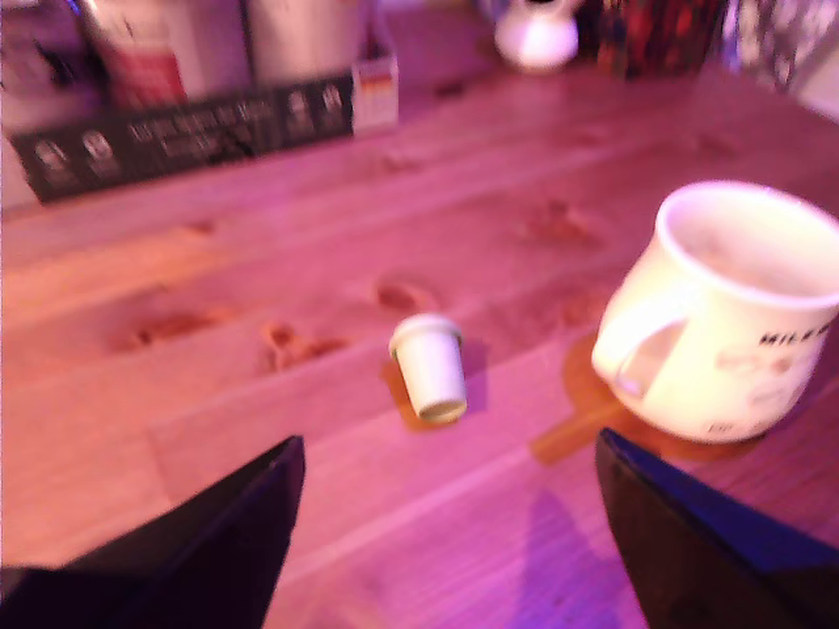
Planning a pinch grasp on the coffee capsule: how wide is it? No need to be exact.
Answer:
3 cm.
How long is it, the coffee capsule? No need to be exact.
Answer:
5 cm.
